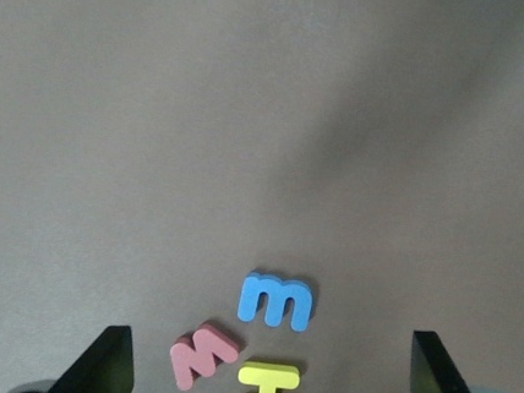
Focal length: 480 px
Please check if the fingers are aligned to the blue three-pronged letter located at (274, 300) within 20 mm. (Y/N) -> Y
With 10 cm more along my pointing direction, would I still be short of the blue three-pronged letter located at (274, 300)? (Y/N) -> N
